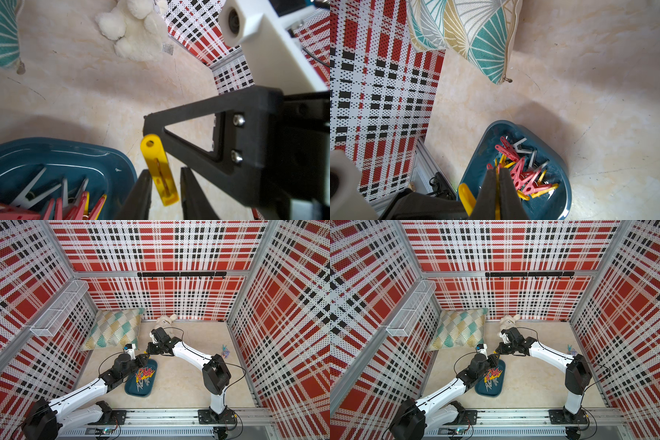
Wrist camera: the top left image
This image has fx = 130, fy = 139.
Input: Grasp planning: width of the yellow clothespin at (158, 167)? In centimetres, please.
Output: 1.2
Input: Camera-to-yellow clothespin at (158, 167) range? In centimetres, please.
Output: 8.3
